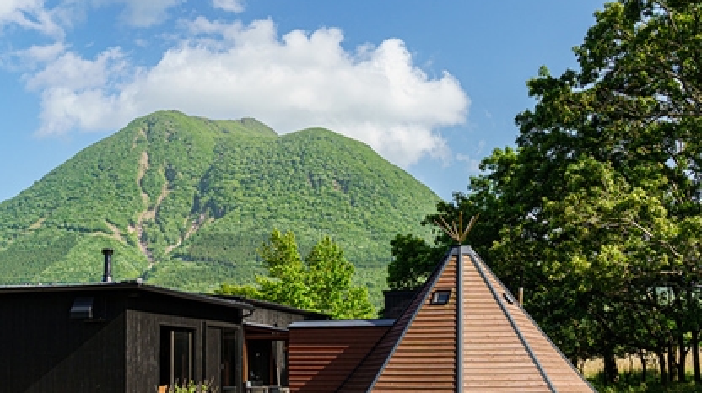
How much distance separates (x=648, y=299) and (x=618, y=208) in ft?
26.7

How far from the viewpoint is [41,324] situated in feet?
57.7

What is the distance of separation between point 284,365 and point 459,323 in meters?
12.6

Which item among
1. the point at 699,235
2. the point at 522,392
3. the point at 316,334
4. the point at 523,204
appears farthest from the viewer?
the point at 523,204

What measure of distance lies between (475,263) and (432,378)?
2.78 metres

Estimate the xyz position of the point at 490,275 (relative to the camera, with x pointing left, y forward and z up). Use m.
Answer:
(-2.75, 17.31, -1.57)

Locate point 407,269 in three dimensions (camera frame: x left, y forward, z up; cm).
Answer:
(-232, 3592, -298)

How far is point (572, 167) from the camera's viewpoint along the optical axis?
1002 inches

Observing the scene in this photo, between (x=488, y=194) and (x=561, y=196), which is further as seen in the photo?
(x=488, y=194)

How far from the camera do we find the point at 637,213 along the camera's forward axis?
23.7 m

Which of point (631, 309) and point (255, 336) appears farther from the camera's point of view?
point (631, 309)

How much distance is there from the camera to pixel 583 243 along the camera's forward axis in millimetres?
24792

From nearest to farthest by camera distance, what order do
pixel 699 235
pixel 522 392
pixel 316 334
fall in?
pixel 522 392 → pixel 316 334 → pixel 699 235

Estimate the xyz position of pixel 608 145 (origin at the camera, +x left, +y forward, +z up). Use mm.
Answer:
(-8133, 27699, 1600)

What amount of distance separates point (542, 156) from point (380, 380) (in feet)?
49.3

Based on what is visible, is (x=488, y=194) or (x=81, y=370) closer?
(x=81, y=370)

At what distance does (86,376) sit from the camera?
17153 millimetres

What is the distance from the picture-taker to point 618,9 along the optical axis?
2493 cm

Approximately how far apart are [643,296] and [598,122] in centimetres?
670

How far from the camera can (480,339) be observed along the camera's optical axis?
16.1m

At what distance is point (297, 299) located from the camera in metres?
44.0

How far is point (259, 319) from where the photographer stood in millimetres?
25030

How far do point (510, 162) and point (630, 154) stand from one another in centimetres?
571
